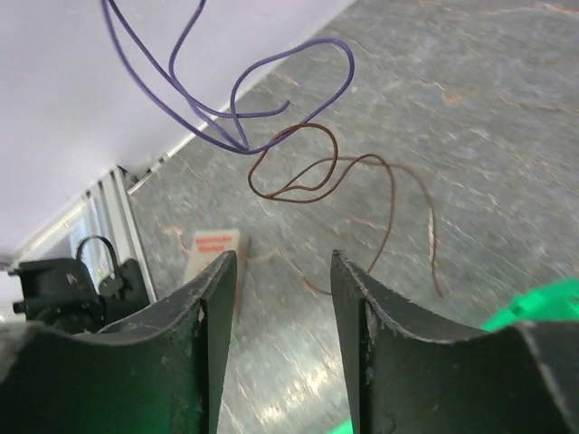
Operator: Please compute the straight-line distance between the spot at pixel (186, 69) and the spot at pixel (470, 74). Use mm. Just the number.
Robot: 422
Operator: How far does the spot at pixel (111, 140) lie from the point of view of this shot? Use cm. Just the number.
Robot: 60
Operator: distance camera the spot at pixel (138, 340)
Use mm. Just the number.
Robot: 62
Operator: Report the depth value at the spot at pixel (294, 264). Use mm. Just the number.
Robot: 399
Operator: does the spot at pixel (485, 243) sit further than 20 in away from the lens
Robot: no
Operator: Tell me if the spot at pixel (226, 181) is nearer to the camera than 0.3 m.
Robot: no
